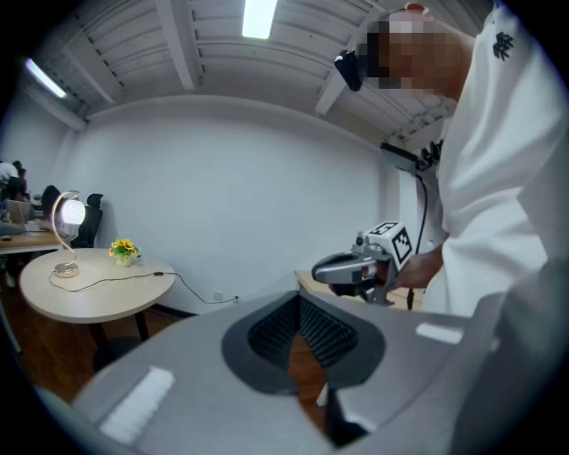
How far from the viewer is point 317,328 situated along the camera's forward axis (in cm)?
7.8

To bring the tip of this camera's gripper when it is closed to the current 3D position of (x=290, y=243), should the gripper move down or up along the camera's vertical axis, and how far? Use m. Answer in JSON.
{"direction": "down", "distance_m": 0.127}

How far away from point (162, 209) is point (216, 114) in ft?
4.003

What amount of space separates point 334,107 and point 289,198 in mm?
1564

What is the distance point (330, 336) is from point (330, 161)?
66.88 inches

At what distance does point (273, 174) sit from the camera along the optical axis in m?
1.326

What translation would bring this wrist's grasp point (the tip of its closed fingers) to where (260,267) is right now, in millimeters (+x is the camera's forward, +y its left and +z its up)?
(1194, 267, -366)

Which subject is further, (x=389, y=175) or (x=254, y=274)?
(x=389, y=175)

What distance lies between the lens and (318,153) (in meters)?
1.429

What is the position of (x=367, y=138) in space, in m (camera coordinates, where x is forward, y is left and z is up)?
(1.600, -1.212, 1.299)

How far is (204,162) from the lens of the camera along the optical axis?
117.9 centimetres

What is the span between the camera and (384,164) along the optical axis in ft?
5.465

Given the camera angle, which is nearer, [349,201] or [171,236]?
[171,236]

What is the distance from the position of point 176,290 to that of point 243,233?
0.984 meters

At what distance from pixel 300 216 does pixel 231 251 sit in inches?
30.70

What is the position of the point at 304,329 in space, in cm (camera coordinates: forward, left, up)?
(9.4, -1.5, -8.5)

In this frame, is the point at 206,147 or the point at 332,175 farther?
the point at 332,175

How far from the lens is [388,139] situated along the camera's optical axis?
1.668m

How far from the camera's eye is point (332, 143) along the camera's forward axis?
1470mm

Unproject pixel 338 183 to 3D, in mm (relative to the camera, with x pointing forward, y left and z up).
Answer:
(1482, -617, 496)

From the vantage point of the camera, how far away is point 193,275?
3.821 feet

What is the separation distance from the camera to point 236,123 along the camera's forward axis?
48.44 inches

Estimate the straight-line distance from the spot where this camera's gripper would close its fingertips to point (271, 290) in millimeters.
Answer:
1372

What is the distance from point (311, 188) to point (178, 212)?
141.6cm

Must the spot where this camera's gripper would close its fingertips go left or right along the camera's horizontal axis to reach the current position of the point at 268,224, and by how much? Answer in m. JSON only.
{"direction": "left", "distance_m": 0.176}
